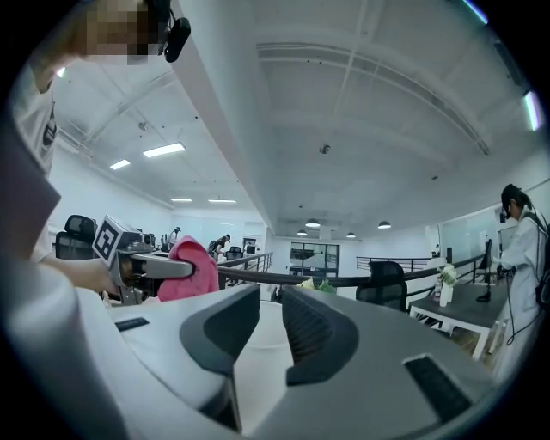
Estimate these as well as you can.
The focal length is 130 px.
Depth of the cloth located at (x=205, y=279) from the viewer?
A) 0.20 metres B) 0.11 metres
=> A
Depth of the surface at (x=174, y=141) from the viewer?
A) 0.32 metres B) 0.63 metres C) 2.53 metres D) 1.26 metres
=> C
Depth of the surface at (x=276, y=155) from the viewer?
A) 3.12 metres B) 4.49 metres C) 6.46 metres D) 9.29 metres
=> A
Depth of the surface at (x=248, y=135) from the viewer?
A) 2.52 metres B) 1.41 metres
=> B
